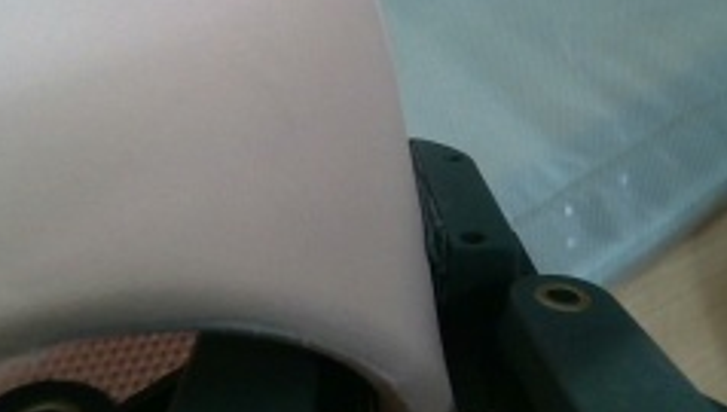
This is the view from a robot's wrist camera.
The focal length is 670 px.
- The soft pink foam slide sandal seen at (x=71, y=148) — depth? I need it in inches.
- Looks like 3 inches.
